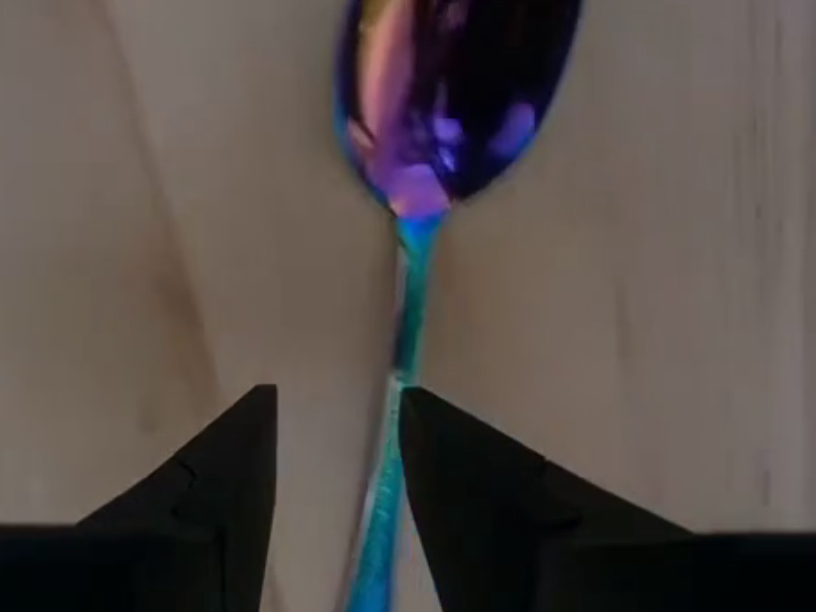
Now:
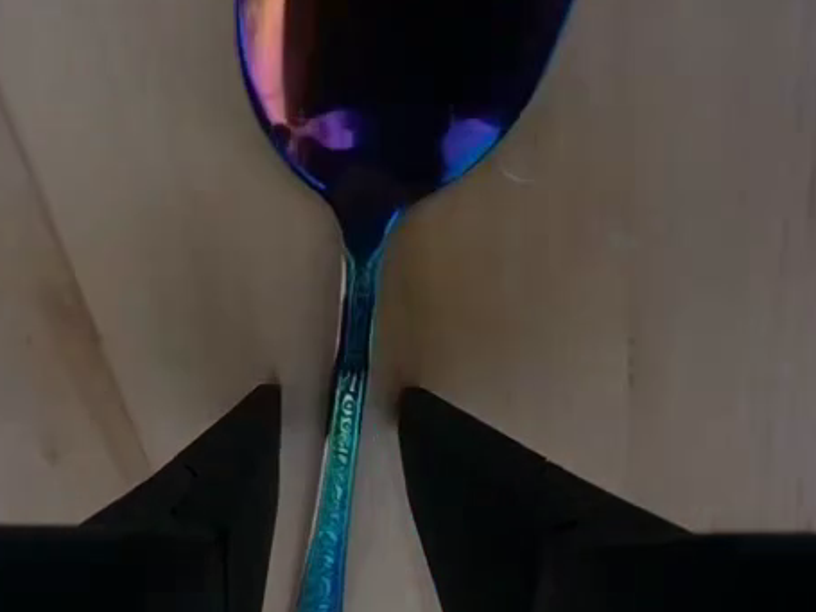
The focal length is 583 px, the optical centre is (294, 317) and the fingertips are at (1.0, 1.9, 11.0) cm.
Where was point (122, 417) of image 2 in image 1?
[216, 398]
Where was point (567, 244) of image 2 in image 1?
[568, 251]
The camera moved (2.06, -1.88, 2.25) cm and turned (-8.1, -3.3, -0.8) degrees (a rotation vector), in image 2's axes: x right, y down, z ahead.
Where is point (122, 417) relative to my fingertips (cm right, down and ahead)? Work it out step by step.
Same point in image 1: (216, 398)
Lens distortion: small
Without the rotation = (216, 398) rotated by (8.1, 3.3, 0.8) degrees = (250, 314)
Shift in x = 250 - 122 = 128 px
Pixels from centre = 250 - 294 = -44 px
Depth = (focal length * move right - pixels from centre * move ahead) / shift = (583 * 2.06 - (-44) * 2.25) / 128 = (1200.98 - (-99)) / 128 = 1299.98 / 128 = 10.2 cm
Right of the camera = (x - centre x) * depth / focal length = (122 - 294) * 10.2 / 583 = -3.0 cm
Down from the camera = (y - centre y) * depth / focal length = (417 - 317) * 10.2 / 583 = 1.7 cm
Offset = (right, down, depth) - fingertips = (-3.0, 1.7, 10.2) - (1.0, 1.9, 11.0) = (-4.0, -0.2, -0.8) cm
Between the fingers? maybe
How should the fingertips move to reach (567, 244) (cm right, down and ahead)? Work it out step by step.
Same point in image 1: (568, 251)
Lens distortion: small
Without the rotation = (568, 251) rotated by (8.1, 3.3, 0.8) degrees = (620, 167)
Shift in y = 167 - 244 = -77 px
Pixels from centre = 167 - 317 = -150 px
Depth = (focal length * move down - pixels from centre * move ahead) / shift = (583 * (-1.88) - (-150) * 2.25) / (-77) = (-1096.04 - (-337.5)) / (-77) = -758.54 / (-77) = 9.9 cm
Right of the camera = (x - centre x) * depth / focal length = (567 - 294) * 9.9 / 583 = 4.6 cm
Down from the camera = (y - centre y) * depth / focal length = (244 - 317) * 9.9 / 583 = -1.2 cm
Offset = (right, down, depth) - fingertips = (4.6, -1.2, 9.9) - (1.0, 1.9, 11.0) = (3.6, -3.1, -1.1) cm
Between the fingers? no
